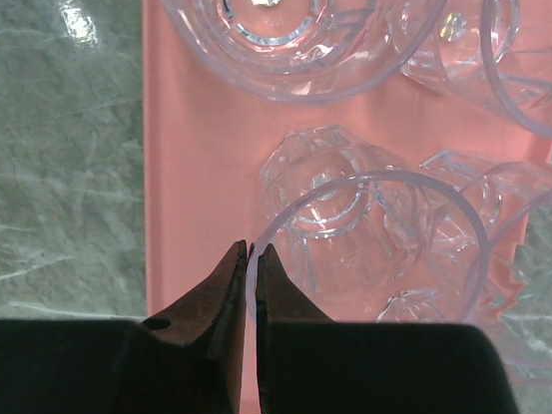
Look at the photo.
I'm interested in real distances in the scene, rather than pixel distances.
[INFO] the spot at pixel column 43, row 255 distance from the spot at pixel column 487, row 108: 26 cm.
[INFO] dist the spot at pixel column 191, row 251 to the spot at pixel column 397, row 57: 15 cm.
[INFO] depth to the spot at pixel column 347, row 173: 22 cm.
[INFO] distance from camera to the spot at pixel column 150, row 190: 21 cm.
